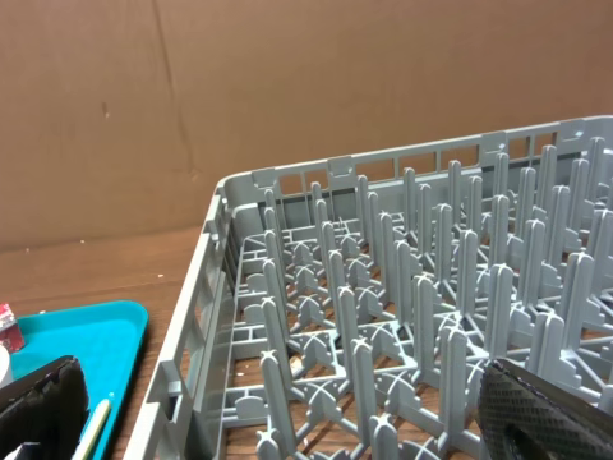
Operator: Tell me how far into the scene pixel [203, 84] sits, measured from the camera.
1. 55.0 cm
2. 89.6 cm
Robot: 1
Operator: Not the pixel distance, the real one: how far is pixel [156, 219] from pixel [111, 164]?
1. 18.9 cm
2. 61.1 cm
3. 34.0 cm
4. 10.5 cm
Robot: 4
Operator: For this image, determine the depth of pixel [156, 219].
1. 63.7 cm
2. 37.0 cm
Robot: 1
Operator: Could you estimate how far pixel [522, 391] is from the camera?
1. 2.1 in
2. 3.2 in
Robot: 2
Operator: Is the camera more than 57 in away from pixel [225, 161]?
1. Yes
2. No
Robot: 2
